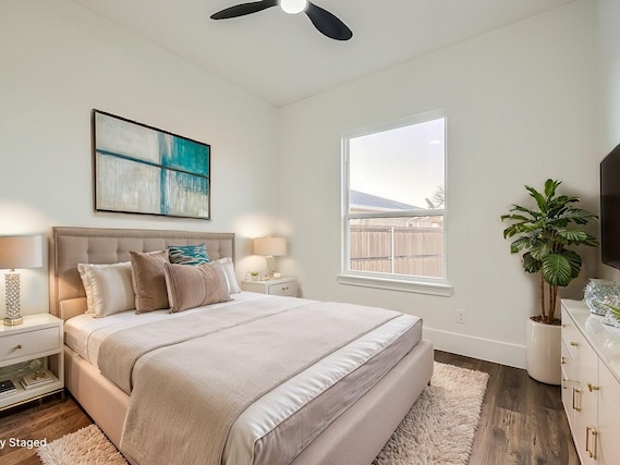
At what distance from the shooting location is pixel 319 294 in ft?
13.3

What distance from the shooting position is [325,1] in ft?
8.22

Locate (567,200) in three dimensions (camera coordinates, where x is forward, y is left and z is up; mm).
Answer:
(2462, -1924, 238)

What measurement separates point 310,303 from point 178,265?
1.10 metres

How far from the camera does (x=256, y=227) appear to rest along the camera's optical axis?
13.7 feet

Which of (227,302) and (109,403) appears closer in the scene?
(109,403)

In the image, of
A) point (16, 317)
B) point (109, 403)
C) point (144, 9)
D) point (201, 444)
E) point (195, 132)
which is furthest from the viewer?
point (195, 132)

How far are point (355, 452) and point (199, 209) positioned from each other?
2762 millimetres

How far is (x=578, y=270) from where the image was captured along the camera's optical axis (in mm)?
2332

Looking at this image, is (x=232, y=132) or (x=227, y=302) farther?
(x=232, y=132)

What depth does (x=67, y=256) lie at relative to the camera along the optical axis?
2.32 meters

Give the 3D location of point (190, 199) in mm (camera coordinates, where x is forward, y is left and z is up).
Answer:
(3299, 1283, 349)

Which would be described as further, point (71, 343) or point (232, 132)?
point (232, 132)

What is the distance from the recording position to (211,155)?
3.55 meters

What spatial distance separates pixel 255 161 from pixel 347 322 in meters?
2.78

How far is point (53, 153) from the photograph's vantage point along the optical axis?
2342 millimetres

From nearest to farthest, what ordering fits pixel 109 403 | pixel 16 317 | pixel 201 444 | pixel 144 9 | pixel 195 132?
pixel 201 444, pixel 109 403, pixel 16 317, pixel 144 9, pixel 195 132

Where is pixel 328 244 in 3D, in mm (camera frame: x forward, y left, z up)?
(3984, -225, -150)

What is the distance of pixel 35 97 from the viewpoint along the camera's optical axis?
7.35 feet

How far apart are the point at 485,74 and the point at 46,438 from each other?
4.23m

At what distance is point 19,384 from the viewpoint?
2008 millimetres

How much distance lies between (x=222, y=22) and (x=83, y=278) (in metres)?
2.39

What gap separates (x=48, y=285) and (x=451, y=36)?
4.04 metres
